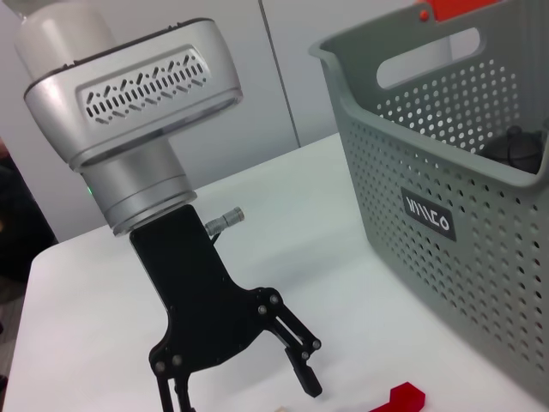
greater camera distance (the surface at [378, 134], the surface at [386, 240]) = surface at [386, 240]
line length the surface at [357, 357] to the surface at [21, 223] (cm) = 202
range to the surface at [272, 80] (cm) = 76
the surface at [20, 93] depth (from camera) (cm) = 69
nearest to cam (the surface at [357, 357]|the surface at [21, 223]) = surface at [357, 357]
